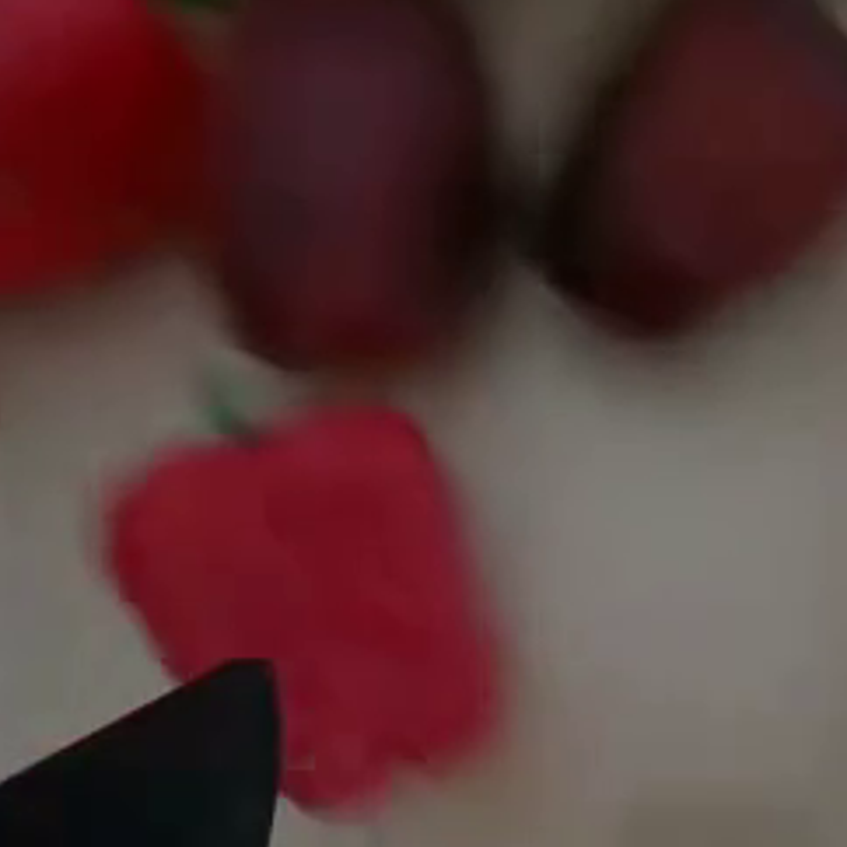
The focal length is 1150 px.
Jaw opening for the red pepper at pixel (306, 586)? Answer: 5.5 centimeters.
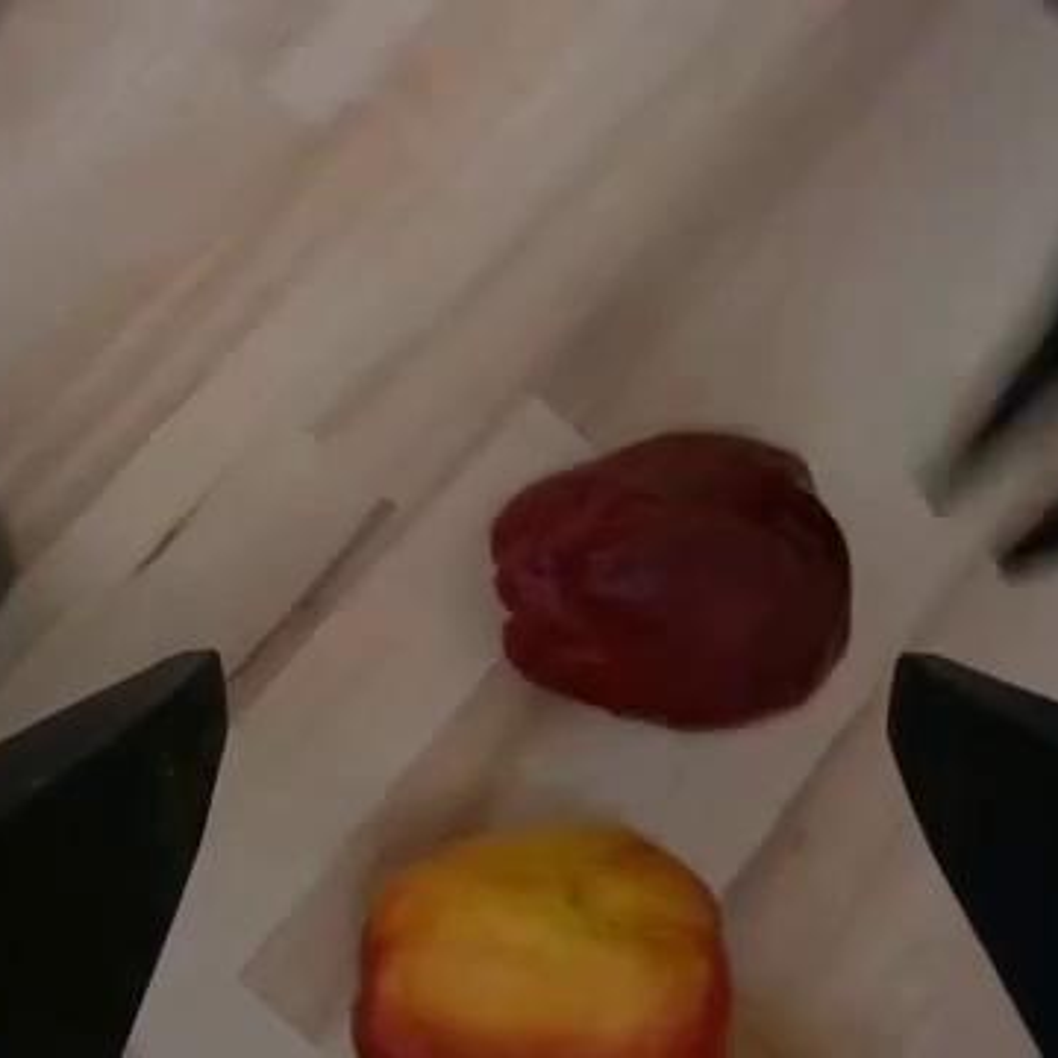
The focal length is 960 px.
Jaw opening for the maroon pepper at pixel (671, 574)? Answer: 8.1 centimeters.
